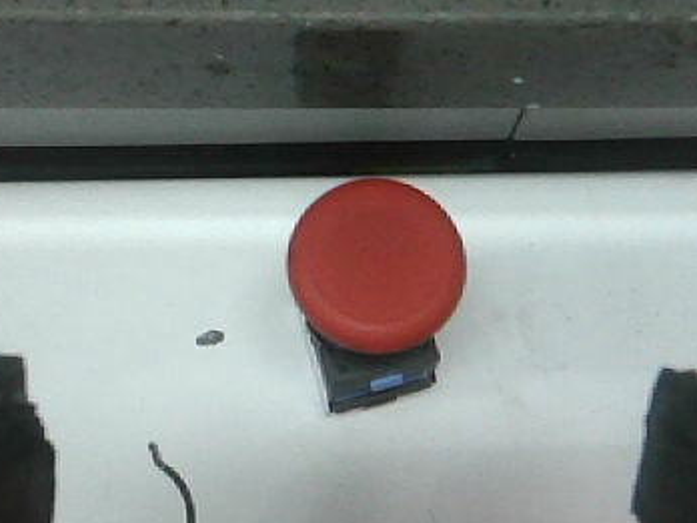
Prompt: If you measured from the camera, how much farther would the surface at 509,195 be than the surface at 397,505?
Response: About 3.9 centimeters.

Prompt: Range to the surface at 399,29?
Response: About 20.8 centimeters.

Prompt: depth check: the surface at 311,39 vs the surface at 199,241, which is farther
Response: The surface at 199,241.

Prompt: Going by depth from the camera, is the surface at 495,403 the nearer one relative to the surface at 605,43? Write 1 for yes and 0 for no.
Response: 0

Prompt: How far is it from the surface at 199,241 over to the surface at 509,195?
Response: About 9.5 centimeters.

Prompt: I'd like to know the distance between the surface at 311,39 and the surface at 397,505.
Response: About 12.3 centimeters.

